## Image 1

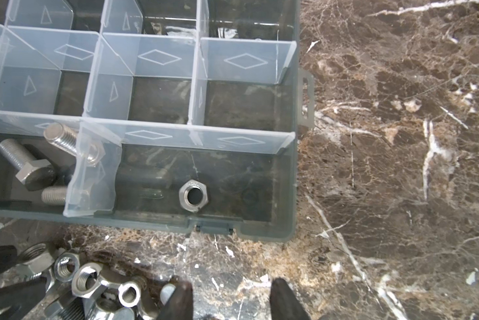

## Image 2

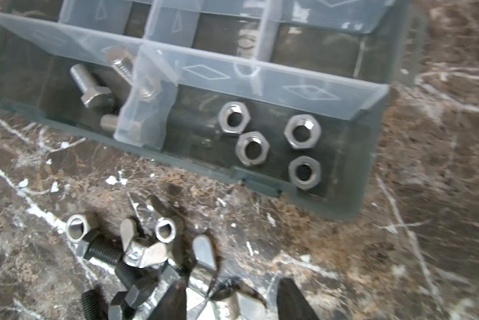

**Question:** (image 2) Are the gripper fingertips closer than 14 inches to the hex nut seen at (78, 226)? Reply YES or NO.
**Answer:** YES

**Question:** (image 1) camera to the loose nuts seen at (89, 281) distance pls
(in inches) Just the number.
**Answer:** 7.2

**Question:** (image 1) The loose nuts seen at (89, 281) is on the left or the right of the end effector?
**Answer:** left

